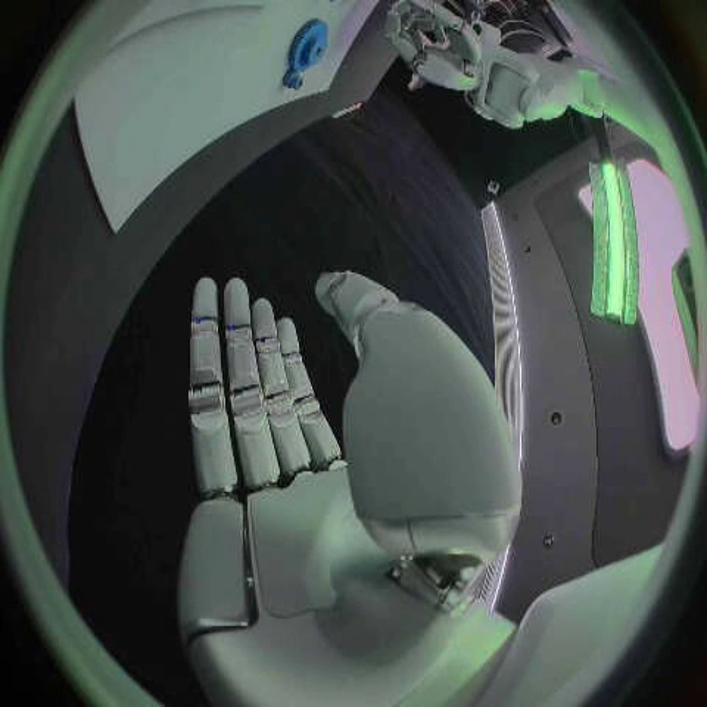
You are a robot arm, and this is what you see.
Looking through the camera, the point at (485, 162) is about 1.67 m away.
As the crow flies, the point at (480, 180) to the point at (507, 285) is 1.28 m.
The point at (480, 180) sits 1.88 m from the camera.
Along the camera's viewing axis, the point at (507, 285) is 1.60 m out.
